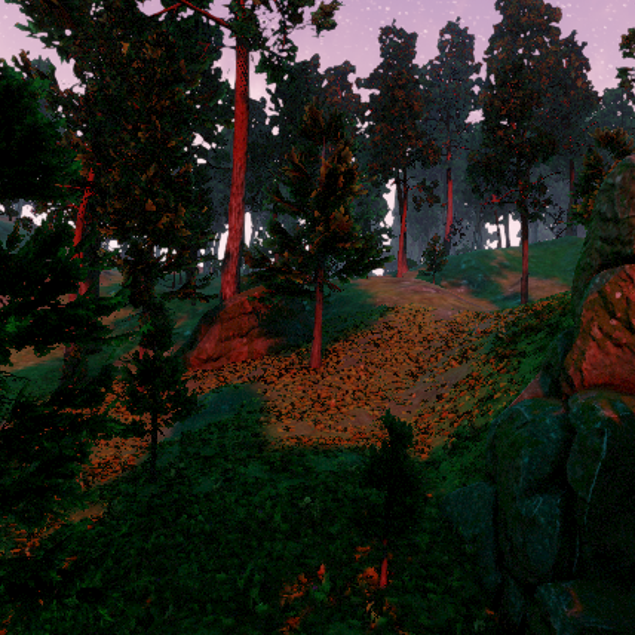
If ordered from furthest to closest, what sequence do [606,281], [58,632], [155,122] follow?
[155,122] → [606,281] → [58,632]

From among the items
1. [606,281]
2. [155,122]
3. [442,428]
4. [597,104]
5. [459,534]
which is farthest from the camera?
[597,104]

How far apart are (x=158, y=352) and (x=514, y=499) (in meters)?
12.8

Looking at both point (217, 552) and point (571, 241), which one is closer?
point (217, 552)

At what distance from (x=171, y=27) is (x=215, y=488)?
42029 mm

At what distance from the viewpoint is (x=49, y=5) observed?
39283 mm

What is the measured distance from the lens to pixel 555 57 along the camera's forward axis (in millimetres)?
63782

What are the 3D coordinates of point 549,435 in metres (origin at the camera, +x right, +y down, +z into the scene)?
(5.28, 2.65, 10.71)

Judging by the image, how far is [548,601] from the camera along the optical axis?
874 cm

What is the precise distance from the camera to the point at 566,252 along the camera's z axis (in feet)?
205

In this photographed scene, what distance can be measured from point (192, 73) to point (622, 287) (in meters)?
63.1

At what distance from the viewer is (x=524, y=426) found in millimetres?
11550

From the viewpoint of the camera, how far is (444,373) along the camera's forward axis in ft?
81.2

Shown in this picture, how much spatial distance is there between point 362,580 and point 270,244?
22.7m

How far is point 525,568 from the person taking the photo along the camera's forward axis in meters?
9.81

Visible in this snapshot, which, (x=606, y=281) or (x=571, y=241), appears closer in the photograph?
(x=606, y=281)

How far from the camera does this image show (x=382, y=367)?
95.0ft

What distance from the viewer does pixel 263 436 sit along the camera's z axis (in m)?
20.6

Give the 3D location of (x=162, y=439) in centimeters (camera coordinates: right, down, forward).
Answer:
(-775, 608, 2449)

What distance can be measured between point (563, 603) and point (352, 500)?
423cm

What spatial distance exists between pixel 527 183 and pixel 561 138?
38170mm

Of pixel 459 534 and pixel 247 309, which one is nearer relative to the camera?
pixel 459 534

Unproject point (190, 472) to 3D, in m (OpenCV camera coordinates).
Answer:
(-4.74, 5.78, 18.36)
